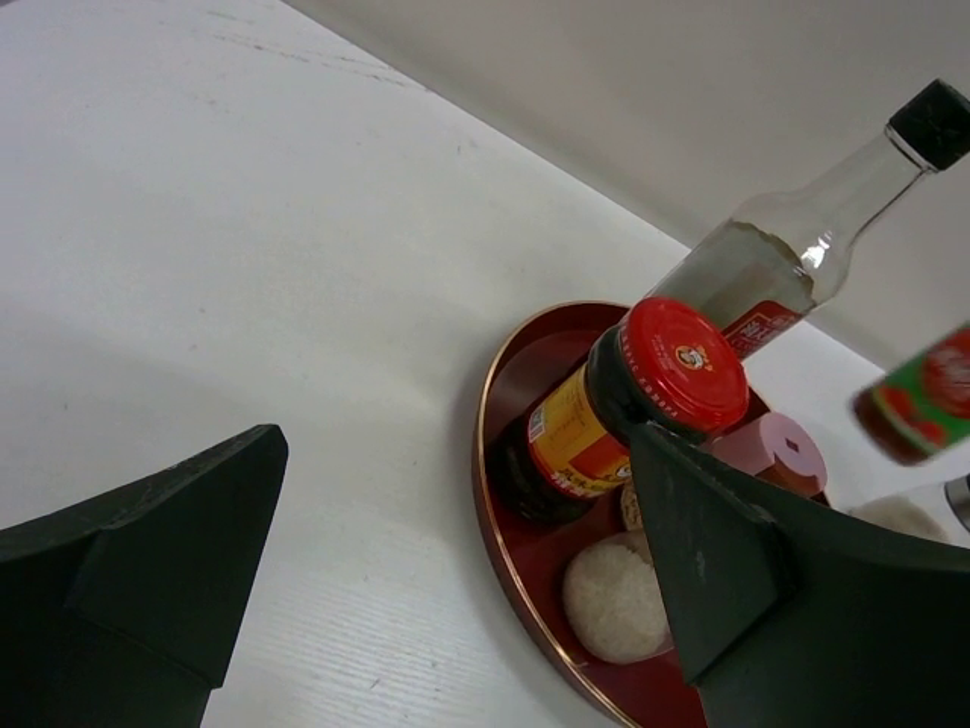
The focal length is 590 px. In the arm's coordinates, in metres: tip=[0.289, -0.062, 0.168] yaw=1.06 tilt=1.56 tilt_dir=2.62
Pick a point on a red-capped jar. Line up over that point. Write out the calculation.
Red-capped jar: pixel (664, 367)
Going straight down, the gripper lands at: (291, 607)
Error right in the picture ≈ 0.103 m
Error up in the picture ≈ 0.072 m
Picture right, in the arm's axes = (cos(yaw), sin(yaw)) = (cos(1.06), sin(1.06)) = (0.489, 0.872)
Picture up, in the arm's axes = (-sin(yaw), cos(yaw)) = (-0.872, 0.489)
Move = error right × picture right + error up × picture up = 0.103 × (0.489, 0.872) + 0.072 × (-0.872, 0.489) = (-0.012, 0.125) m
Target = tip + move = (0.289, -0.062) + (-0.012, 0.125) = (0.277, 0.063) m
Length of the move = √((-0.012)² + 0.125²) = 0.126 m
Lined up to begin with (within 0.02 m)? 0.126 ≥ 0.02, so no
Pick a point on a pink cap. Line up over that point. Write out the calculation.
Pink cap: pixel (773, 448)
Going straight down, the gripper lands at: (291, 607)
Error right in the picture ≈ 0.199 m
Error up in the picture ≈ 0.075 m
Picture right, in the arm's axes = (cos(yaw), sin(yaw)) = (cos(1.06), sin(1.06)) = (0.489, 0.872)
Picture up, in the arm's axes = (-sin(yaw), cos(yaw)) = (-0.872, 0.489)
Move = error right × picture right + error up × picture up = 0.199 × (0.489, 0.872) + 0.075 × (-0.872, 0.489) = (0.032, 0.210) m
Target = tip + move = (0.289, -0.062) + (0.032, 0.210) = (0.321, 0.148) m
Length of the move = √(0.032² + 0.210²) = 0.212 m
Lined up to begin with (within 0.02 m)? 0.212 ≥ 0.02, so no
